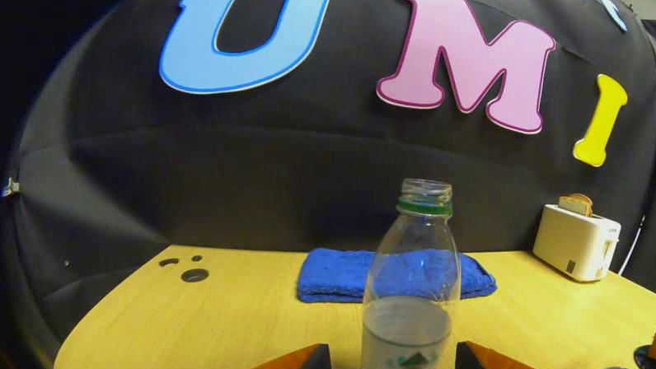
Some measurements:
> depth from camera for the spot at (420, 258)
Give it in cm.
12.4 centimeters.
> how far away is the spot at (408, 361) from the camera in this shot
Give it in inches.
4.4 inches.
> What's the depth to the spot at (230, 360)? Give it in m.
0.192 meters.
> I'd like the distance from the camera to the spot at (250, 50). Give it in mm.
350 millimeters.
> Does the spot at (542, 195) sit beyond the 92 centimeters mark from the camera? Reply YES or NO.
NO.
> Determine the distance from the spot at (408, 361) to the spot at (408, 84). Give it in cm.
39.7 centimeters.
